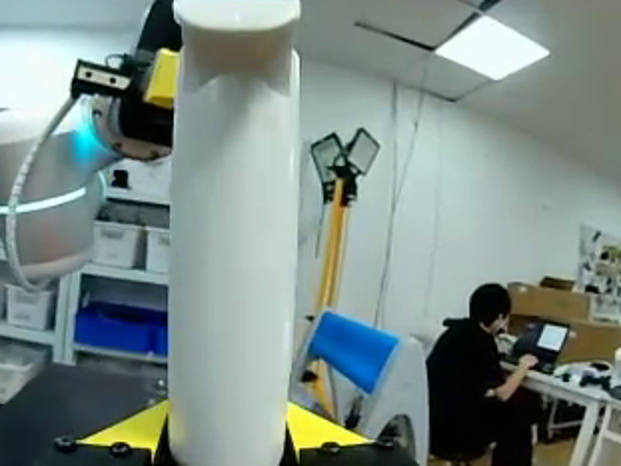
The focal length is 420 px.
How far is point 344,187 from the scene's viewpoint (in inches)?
89.48

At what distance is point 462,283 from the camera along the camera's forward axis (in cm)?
328.2

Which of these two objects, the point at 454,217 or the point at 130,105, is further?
the point at 454,217

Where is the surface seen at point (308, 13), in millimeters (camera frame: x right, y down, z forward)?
(40, -1366, 2390)

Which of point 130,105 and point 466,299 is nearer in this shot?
point 130,105

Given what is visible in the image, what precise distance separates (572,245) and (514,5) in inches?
109.14

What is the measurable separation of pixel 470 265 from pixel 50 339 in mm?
3072

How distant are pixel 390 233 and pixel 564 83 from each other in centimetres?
183.6

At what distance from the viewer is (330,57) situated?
293.0 centimetres

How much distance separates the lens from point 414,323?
3107mm

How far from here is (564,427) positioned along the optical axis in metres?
2.707

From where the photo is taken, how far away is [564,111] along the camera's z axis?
3.077 m

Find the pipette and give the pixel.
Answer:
[234, 269]

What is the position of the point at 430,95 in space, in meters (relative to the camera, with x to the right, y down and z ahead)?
(1.032, -1.136, 3.305)

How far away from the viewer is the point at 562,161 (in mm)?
3828

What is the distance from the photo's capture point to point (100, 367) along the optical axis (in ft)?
7.140

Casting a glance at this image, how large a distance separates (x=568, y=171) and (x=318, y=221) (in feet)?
9.692

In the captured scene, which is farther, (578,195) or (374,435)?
(578,195)
